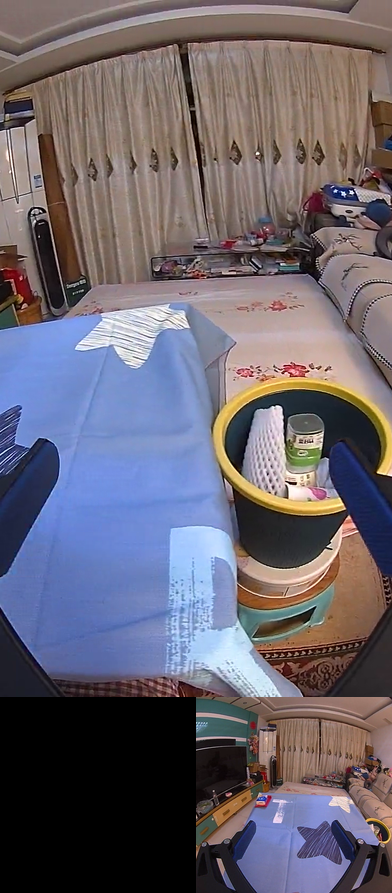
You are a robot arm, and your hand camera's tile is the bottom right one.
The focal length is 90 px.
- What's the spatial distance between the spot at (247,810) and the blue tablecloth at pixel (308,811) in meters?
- Approximately 1.56 m.
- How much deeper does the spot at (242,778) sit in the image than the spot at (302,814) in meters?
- Approximately 1.43 m.
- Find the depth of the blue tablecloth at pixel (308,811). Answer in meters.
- Approximately 0.44 m.
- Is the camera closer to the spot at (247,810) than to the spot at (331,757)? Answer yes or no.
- Yes.
